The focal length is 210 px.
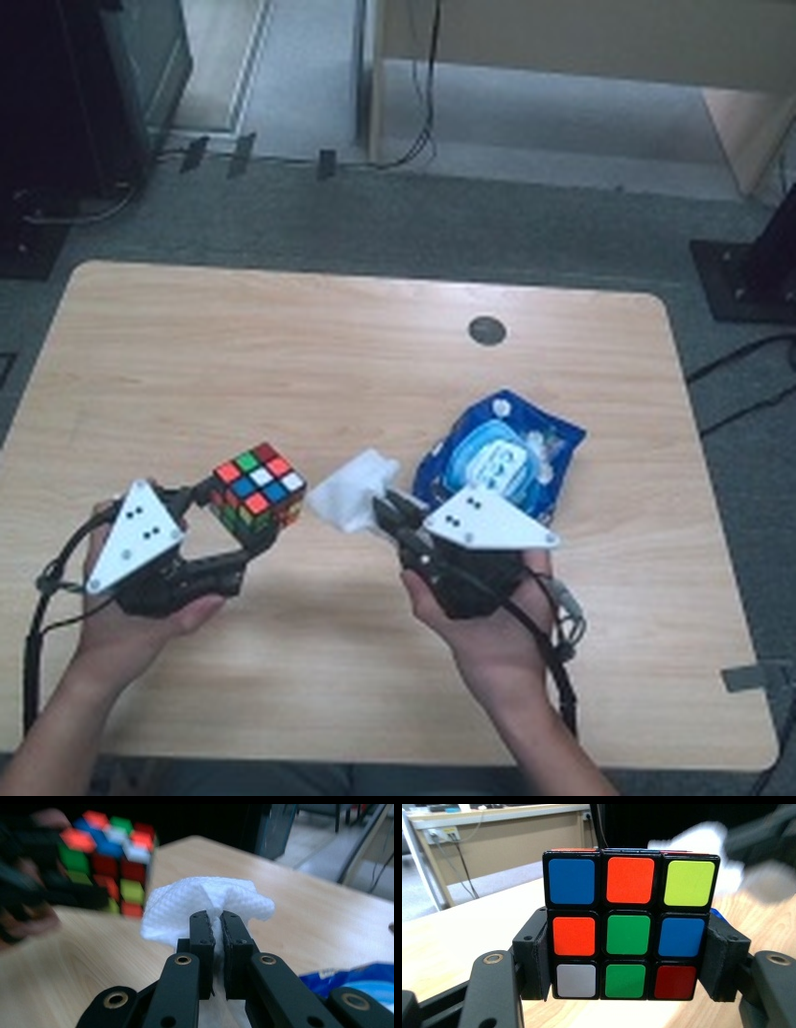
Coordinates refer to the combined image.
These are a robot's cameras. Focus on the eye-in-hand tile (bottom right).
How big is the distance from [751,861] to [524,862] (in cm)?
169.3

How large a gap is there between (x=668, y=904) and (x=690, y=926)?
13mm

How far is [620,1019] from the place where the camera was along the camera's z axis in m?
0.208

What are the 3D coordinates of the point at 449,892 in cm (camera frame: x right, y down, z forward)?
(-100.2, -15.4, 138.0)

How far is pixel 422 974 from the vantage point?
0.870 feet

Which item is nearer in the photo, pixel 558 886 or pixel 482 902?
pixel 558 886

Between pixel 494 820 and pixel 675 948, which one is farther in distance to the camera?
pixel 494 820

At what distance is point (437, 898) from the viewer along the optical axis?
1467mm

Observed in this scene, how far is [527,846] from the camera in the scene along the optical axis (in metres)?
1.610

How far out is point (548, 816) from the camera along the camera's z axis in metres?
1.638

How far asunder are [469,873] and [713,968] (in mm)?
1637

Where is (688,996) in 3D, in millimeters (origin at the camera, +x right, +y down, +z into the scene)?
(39, 35, 90)

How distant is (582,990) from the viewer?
0.291ft

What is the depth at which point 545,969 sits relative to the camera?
8.1cm

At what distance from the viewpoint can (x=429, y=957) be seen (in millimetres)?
293

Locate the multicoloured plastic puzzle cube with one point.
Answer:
(628, 924)

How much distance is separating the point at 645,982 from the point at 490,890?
2.143m

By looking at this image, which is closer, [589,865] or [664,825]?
[589,865]
